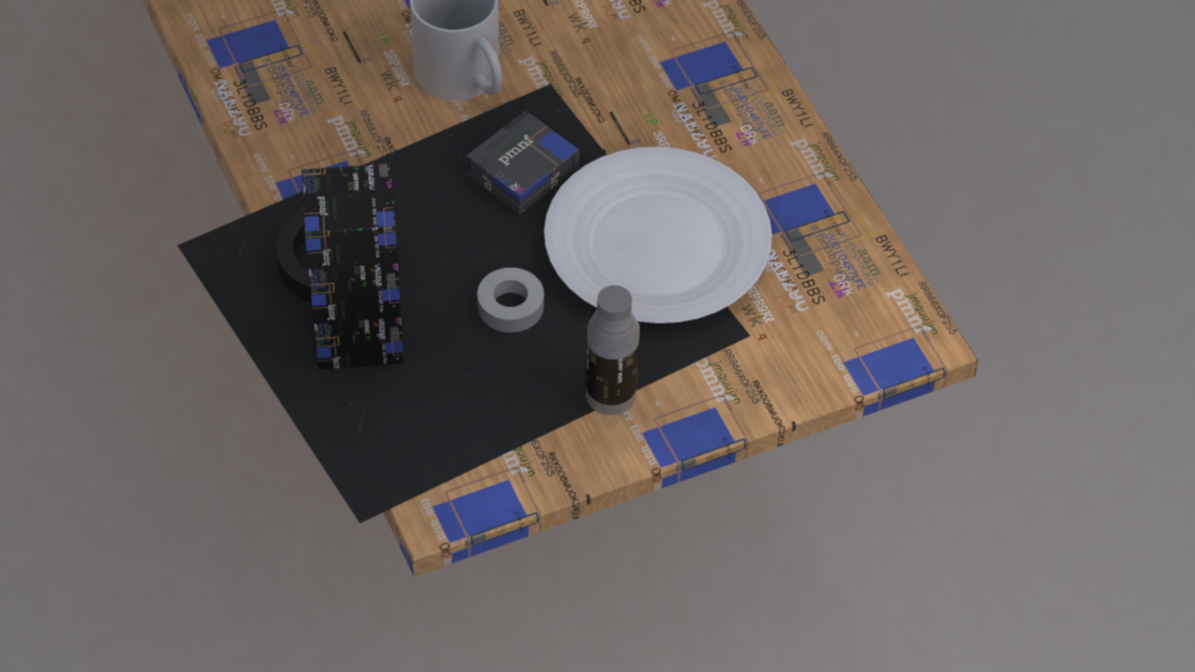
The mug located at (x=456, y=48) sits 267 cm from the camera.
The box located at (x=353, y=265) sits 241 cm from the camera.
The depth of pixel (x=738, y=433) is 249 cm.
